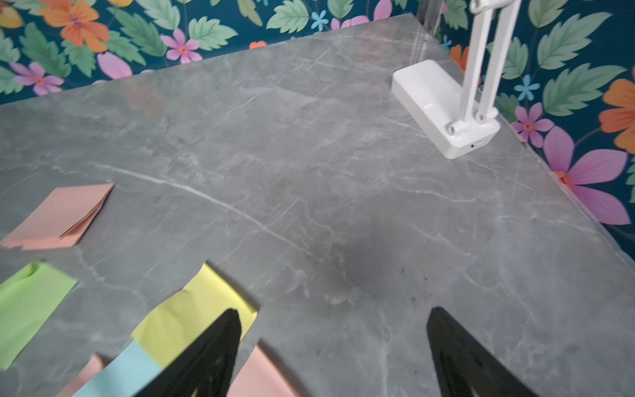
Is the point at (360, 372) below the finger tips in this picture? yes
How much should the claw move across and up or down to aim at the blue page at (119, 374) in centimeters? 17.5 to the left, 12.1 down
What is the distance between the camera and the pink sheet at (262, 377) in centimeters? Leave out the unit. 18.3
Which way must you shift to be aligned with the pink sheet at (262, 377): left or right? left
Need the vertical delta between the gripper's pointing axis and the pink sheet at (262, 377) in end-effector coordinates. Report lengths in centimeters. 12.1 down
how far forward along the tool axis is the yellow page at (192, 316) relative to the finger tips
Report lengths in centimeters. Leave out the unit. 6.8
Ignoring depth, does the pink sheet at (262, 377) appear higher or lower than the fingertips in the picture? lower
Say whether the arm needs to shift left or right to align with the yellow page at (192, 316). left
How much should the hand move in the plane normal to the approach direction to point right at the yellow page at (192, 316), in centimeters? 12.2 to the left, 9.3 down
